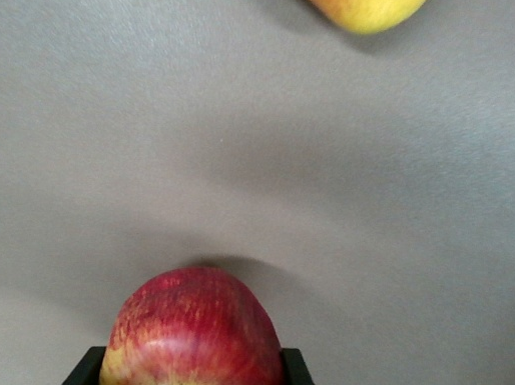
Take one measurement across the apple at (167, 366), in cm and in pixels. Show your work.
Physical span ~ 6.3 cm
Edges: (101, 366), (282, 366)
Span in pixels = 282 - 101 = 181 px
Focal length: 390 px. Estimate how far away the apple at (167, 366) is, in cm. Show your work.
Depth = focal length * physical span / span in pixels = 390 * 6.3 / 181 = 13.6 cm
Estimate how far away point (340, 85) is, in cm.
15.6
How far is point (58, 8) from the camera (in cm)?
15.6
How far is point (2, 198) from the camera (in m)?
0.188
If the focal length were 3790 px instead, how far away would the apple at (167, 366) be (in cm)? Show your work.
Depth = focal length * physical span / span in pixels = 3790 * 6.3 / 181 = 131.9 cm
